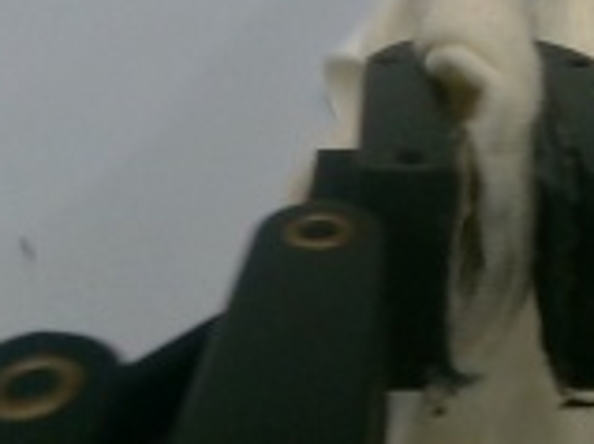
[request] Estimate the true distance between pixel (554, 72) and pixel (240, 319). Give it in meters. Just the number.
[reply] 0.059
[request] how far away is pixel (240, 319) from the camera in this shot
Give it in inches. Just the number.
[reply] 2.7
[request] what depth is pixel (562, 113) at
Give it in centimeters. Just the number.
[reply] 9.1
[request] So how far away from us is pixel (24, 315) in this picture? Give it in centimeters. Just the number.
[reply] 12.9
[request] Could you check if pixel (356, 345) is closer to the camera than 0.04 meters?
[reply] No
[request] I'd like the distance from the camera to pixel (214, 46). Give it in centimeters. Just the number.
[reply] 14.1
